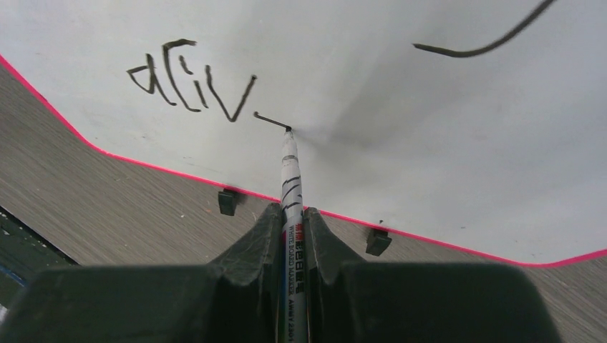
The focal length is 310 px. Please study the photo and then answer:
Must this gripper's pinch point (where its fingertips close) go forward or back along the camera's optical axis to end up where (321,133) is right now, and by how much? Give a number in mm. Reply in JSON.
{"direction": "forward", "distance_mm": 27}

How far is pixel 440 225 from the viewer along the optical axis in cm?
23.7

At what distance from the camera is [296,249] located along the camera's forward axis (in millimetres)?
116

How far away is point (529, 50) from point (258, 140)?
0.474 ft

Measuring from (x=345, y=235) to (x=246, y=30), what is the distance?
0.22m

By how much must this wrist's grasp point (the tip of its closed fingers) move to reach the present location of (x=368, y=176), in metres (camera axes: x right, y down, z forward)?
(0.048, -0.017, 0.052)

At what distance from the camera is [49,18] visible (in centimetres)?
15.7

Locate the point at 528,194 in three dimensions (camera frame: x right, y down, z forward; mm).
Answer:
(127, 11, 171)

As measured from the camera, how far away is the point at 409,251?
29.8cm

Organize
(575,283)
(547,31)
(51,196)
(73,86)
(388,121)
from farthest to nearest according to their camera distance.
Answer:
(51,196), (575,283), (73,86), (388,121), (547,31)

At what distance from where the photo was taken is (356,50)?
0.397 ft

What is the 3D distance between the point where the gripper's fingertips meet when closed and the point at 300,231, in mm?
25

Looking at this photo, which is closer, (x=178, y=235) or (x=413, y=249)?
(x=413, y=249)

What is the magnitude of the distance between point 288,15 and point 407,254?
0.832ft

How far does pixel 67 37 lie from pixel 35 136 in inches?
8.98

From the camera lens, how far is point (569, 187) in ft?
0.51

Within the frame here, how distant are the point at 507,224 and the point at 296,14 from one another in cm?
19.4

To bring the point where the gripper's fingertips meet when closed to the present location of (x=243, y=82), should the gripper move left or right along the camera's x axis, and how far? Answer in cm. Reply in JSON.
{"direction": "left", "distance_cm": 2.6}

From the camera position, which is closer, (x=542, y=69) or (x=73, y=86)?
(x=542, y=69)

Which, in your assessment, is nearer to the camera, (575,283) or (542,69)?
(542,69)

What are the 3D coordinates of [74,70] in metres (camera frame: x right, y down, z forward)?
(-0.137, -0.064, 0.186)

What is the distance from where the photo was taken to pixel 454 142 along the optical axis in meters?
0.15

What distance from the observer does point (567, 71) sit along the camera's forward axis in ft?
0.34

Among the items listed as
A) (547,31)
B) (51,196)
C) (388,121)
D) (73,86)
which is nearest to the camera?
(547,31)

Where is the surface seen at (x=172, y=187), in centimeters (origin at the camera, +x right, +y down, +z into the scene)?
(-13.1, 1.3, 31.8)

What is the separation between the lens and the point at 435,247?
293 millimetres

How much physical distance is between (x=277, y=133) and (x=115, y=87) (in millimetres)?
106
